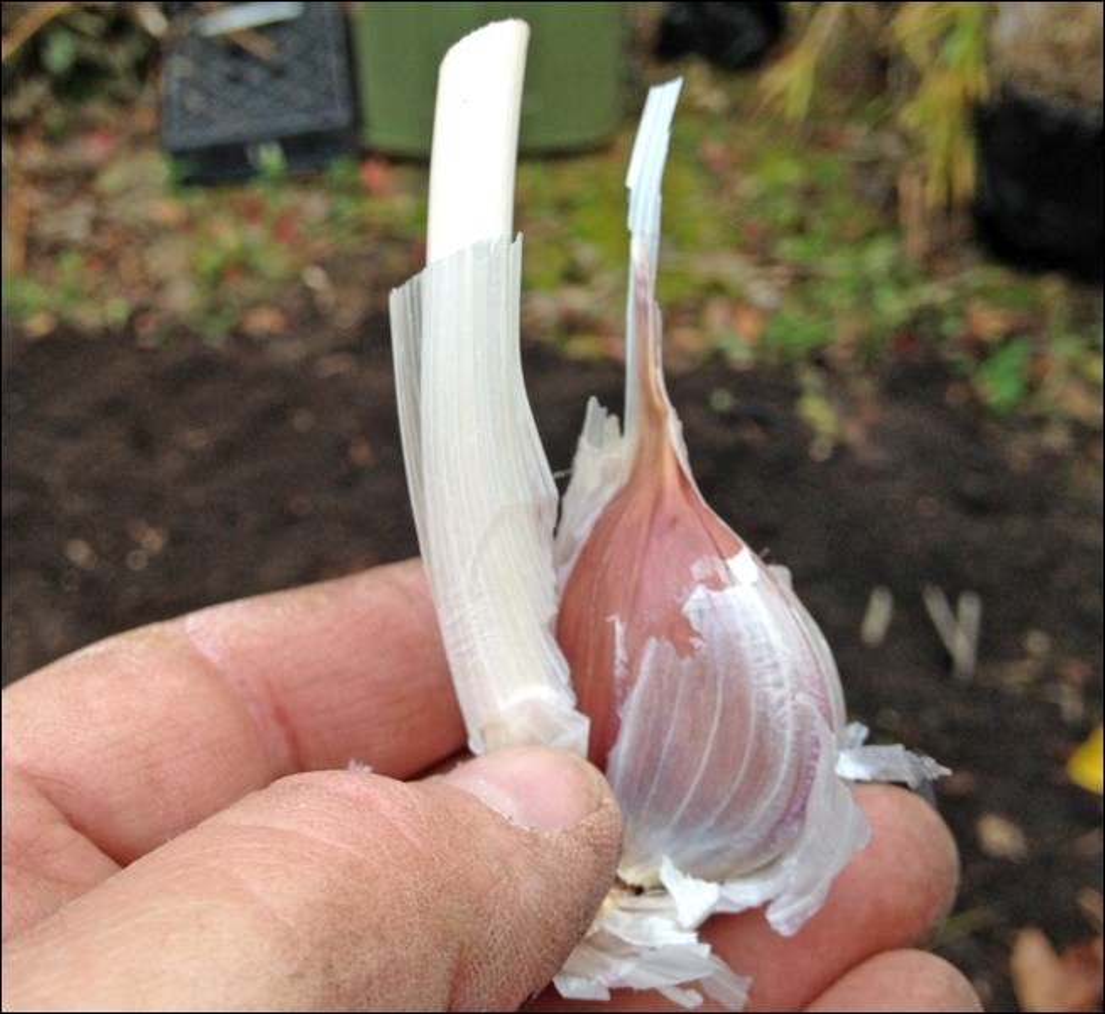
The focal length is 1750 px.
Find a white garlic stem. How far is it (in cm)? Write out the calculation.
Position in the image: (482, 416)
Endpoints: (462, 41), (502, 746)
Apparent size = √((502 − 462)² + (746 − 41)²) = 706 px
Real size ≈ 6.9 cm
Depth = focal length × real size / apparent size = 1750 × 6.9 / 706 = 17.1 cm
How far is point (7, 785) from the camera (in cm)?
19.8
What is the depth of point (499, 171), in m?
0.164
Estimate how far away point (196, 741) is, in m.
0.204
